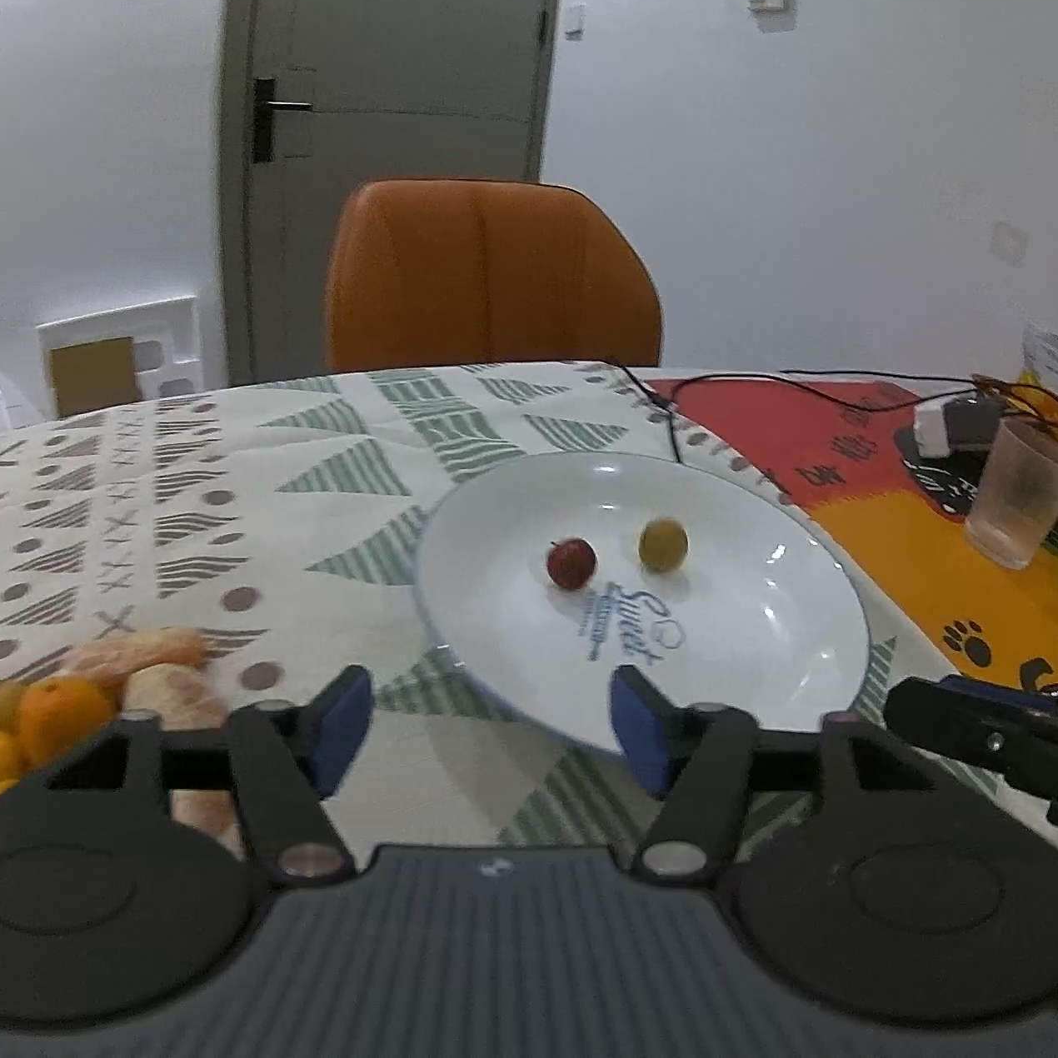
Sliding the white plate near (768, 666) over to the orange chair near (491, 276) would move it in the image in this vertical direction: up.
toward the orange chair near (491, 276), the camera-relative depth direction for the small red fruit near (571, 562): farther
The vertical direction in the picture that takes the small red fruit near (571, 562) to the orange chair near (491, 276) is up.
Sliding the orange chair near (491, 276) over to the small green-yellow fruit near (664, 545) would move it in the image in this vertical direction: down.
